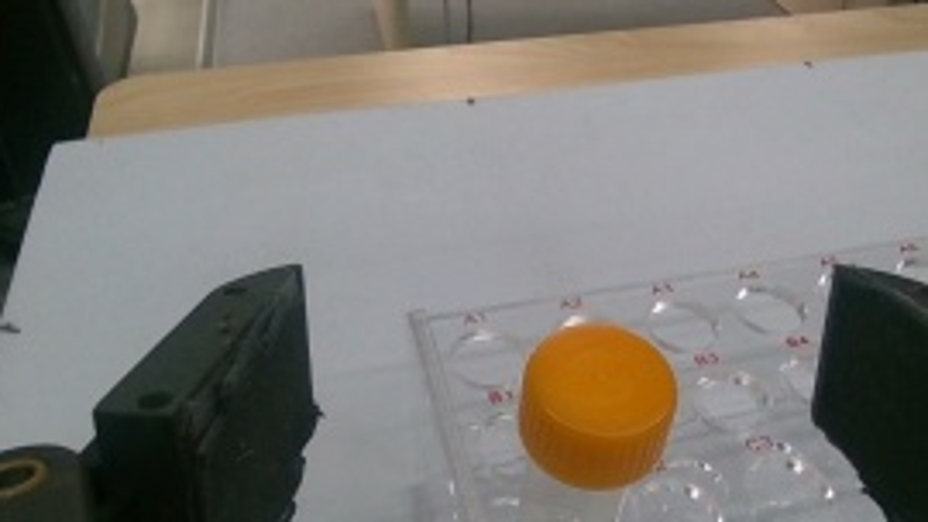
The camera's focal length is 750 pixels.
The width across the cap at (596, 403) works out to 2 cm.
